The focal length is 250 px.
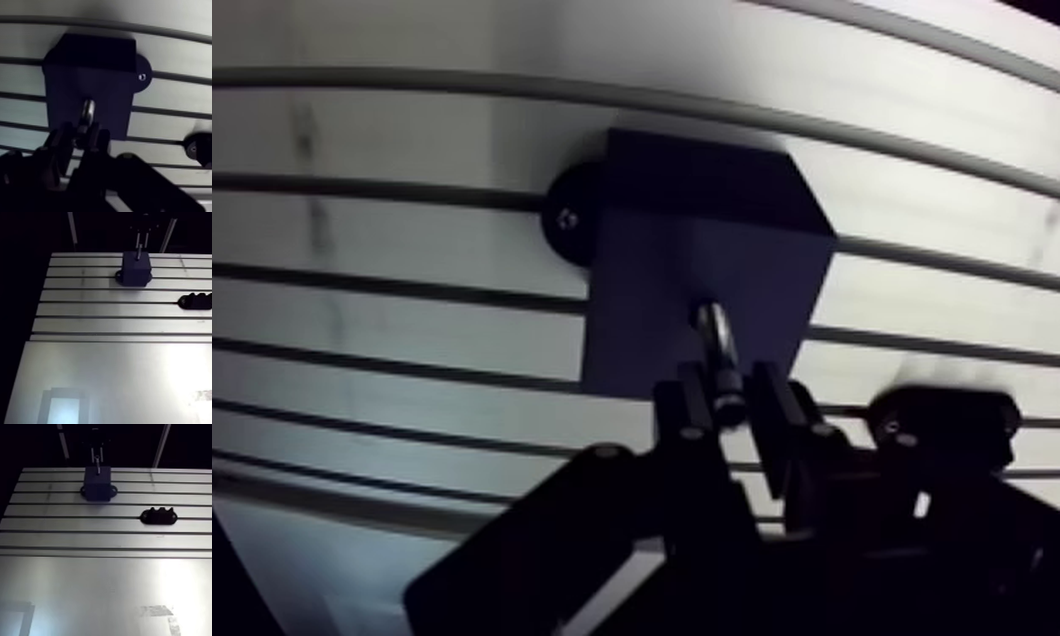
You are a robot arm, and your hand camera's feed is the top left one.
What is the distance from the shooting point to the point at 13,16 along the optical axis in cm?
24.7

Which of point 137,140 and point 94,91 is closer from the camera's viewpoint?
point 94,91

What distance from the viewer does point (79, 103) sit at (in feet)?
0.70

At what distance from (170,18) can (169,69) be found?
0.190ft

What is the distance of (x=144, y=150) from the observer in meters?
0.34

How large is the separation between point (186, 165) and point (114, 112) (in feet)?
0.65

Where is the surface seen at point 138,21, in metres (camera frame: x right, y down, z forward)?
(0.031, -0.083, 0.235)

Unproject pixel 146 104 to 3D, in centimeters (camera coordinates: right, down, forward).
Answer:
(4.8, -0.1, 29.6)

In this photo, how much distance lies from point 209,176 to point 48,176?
32.4cm

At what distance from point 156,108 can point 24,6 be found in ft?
0.64

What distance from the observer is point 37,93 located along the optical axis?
0.975 ft

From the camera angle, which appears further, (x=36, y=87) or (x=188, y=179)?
(x=188, y=179)

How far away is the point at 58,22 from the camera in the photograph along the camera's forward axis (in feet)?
0.81

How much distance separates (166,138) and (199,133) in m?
0.04

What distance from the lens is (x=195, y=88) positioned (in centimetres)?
27.7

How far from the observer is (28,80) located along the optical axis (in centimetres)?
28.7

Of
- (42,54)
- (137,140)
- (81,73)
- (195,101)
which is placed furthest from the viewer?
(137,140)

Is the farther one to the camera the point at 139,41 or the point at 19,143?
the point at 19,143

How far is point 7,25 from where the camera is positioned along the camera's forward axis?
0.808 feet

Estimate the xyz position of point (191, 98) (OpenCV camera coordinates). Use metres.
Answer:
(0.101, -0.009, 0.285)

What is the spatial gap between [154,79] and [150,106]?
0.121 feet

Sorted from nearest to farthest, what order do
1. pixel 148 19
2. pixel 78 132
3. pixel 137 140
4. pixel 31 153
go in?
pixel 78 132 → pixel 148 19 → pixel 137 140 → pixel 31 153

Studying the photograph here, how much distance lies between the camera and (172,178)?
1.239ft
